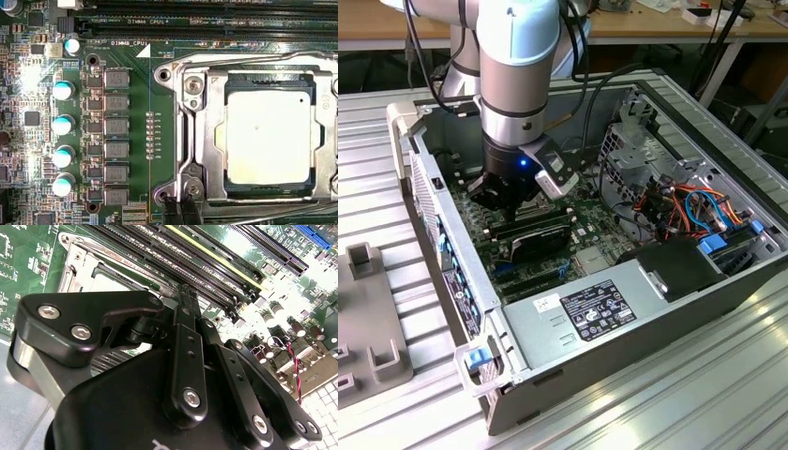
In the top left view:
1. How far away from the viewer does the motherboard near (3, 138) sit? No need to be exact. Write numbers in words.
Sixteen centimetres.
2. How far away does the cpu near (267, 138) sit from the point where this was shot? No need to be exact. Write numbers in words.
Seventeen centimetres.
3. How far should the jaws open to grab the cpu near (267, 138)? No need to be exact. Write numbers in words.
Four centimetres.
